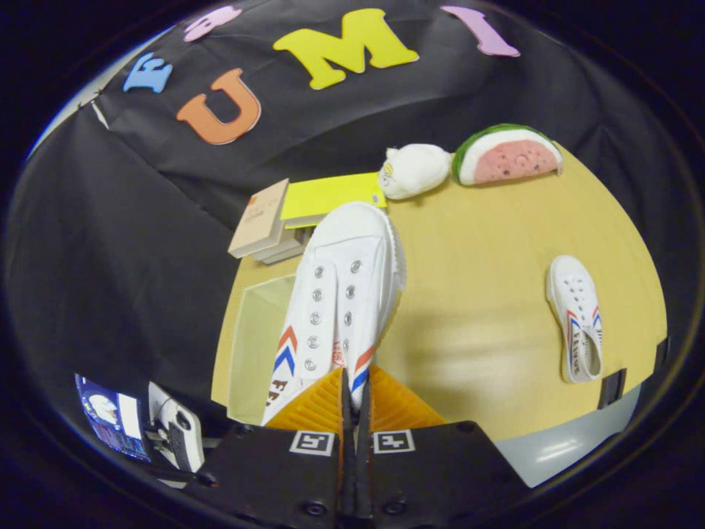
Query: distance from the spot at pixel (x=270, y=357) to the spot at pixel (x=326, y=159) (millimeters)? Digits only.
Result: 677
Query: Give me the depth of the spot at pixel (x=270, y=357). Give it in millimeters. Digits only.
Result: 392
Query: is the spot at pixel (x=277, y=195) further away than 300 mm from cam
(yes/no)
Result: yes
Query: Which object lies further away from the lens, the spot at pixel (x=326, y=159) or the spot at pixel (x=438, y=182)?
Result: spot at pixel (x=326, y=159)
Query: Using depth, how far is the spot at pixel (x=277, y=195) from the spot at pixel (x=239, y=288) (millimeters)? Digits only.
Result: 342
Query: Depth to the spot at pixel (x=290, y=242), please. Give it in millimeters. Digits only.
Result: 566
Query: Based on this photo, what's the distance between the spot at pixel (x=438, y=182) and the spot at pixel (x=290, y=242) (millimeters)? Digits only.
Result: 392
